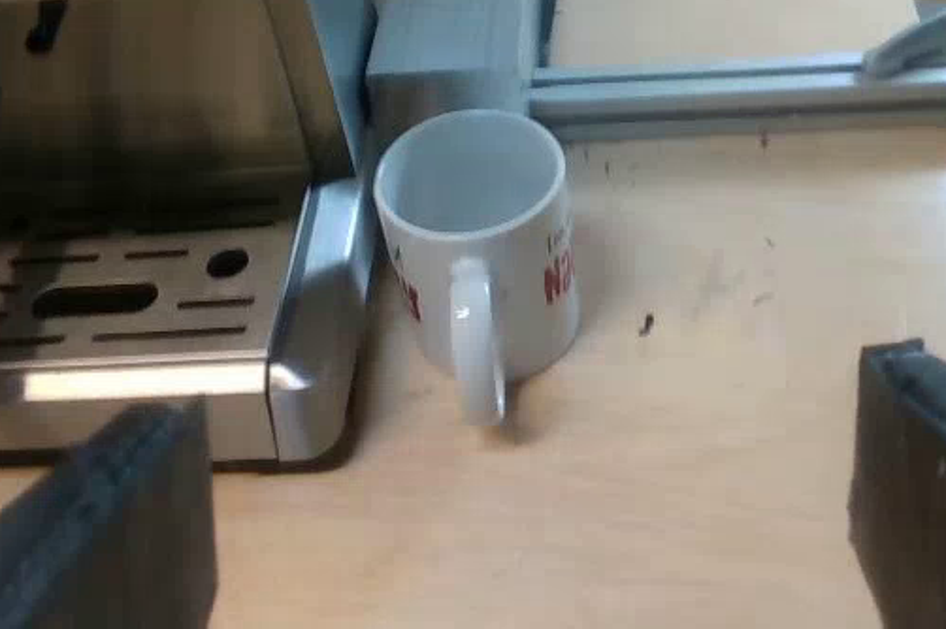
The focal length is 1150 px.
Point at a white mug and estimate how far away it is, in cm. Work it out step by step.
Position in the image: (473, 185)
Edge pixels: (453, 114), (519, 377)
Span in pixels = √((519 - 453)² + (377 - 114)²) = 271 px
True span ≈ 12.0 cm
Distance = focal length × true span / span in pixels = 1150 × 12.0 / 271 = 50.9 cm
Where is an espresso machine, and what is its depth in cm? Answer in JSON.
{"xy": [100, 100], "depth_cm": 53.3}
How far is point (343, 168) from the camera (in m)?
0.548
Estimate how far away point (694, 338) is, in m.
0.523
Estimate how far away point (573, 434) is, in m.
0.492
